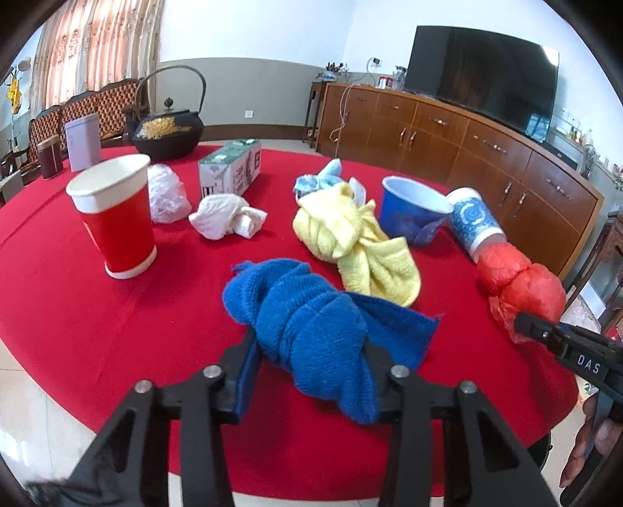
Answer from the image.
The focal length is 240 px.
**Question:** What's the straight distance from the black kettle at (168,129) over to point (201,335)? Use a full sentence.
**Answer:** The black kettle at (168,129) and point (201,335) are 375 mm apart.

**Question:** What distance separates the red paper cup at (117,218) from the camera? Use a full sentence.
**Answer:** The estimated depth of the red paper cup at (117,218) from the camera is 117 mm.

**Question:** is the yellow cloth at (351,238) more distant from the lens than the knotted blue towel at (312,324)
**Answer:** Yes

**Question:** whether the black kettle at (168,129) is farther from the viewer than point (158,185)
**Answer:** Yes

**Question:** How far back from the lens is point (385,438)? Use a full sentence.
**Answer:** Point (385,438) is at a depth of 95 mm.

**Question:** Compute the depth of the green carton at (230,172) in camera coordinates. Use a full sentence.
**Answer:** The green carton at (230,172) lies at roughly 216 mm from the camera.

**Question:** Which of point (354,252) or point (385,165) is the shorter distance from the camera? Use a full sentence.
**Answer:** Measured from the camera, the closer of point (354,252) and point (385,165) is point (354,252).

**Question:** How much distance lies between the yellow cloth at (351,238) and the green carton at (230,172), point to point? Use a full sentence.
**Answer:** distance from the yellow cloth at (351,238) to the green carton at (230,172) is roughly 142 mm

